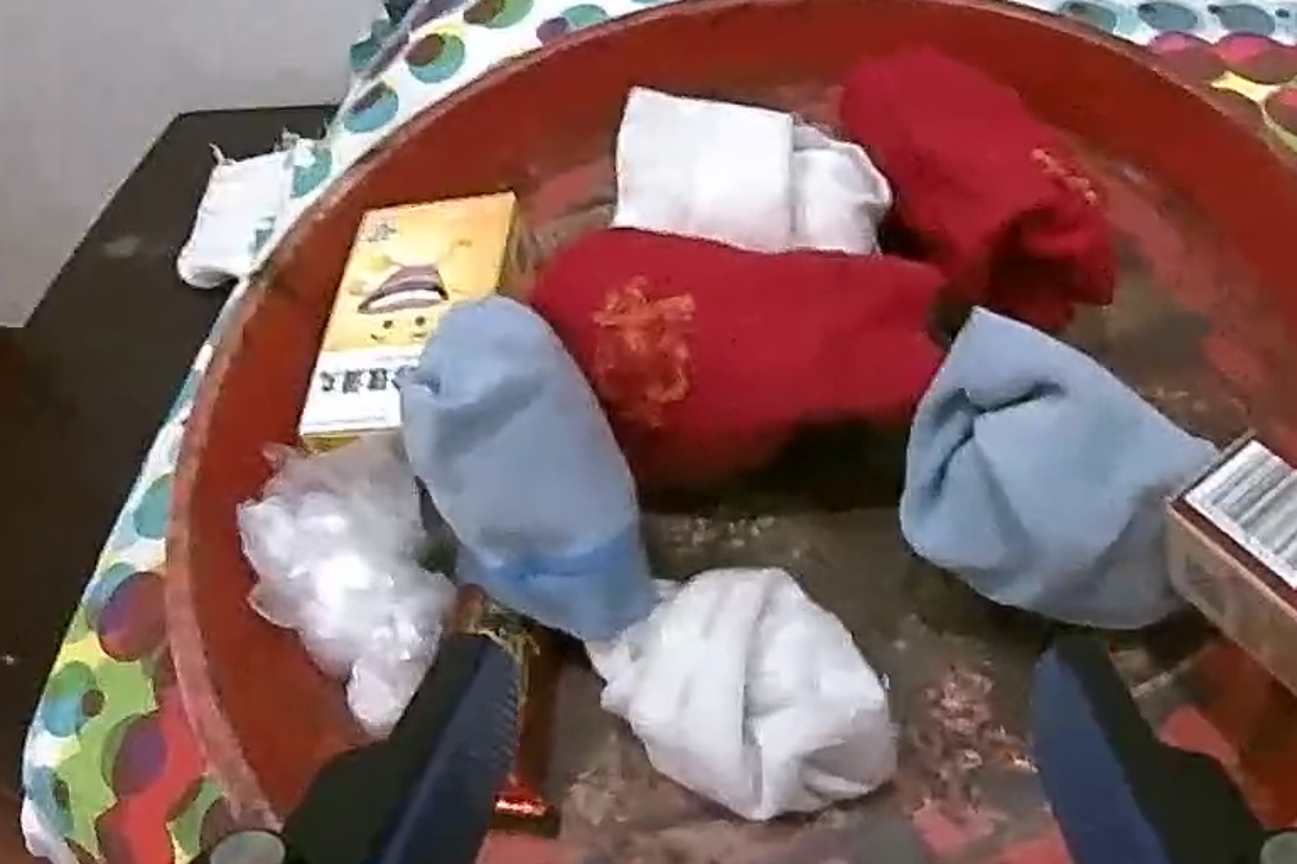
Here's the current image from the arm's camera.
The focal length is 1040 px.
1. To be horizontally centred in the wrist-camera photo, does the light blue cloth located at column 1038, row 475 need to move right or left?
left
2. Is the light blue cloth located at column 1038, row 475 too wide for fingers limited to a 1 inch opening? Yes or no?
yes
